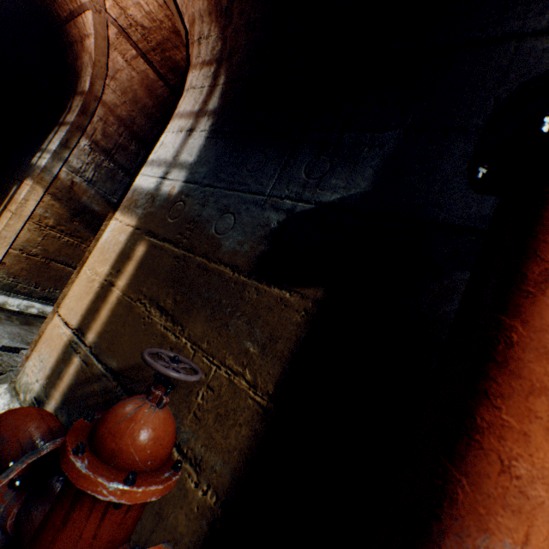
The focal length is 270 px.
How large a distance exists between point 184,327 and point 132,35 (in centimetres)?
314

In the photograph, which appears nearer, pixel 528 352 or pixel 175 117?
pixel 528 352

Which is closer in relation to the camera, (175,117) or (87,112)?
(175,117)

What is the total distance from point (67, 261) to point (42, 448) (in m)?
2.89

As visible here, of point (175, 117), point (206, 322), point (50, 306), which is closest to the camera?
point (206, 322)

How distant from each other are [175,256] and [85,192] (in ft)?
8.70

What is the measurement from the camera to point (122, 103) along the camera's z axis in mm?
3094

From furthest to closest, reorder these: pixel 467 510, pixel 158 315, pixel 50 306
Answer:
pixel 50 306 > pixel 158 315 > pixel 467 510

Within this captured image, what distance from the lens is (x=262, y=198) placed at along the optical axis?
1.16 metres

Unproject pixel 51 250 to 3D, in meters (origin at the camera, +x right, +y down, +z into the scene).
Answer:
(-2.48, -0.27, 3.06)

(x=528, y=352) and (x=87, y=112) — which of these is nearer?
(x=528, y=352)

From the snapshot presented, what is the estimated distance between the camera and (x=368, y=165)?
3.16ft

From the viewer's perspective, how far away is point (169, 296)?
1.21m

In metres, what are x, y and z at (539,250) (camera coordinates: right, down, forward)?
(0.46, -0.04, 0.48)

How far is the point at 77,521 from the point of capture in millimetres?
742

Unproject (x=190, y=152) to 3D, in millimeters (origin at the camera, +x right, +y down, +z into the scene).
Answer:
(-484, -700, 1572)

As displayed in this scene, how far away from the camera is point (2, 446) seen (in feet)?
3.42

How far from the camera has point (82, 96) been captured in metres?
3.00

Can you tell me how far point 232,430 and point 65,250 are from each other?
3329mm

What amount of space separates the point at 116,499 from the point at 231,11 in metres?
2.36

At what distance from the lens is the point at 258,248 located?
1066 millimetres

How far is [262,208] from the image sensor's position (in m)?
1.14

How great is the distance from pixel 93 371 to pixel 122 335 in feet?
0.71
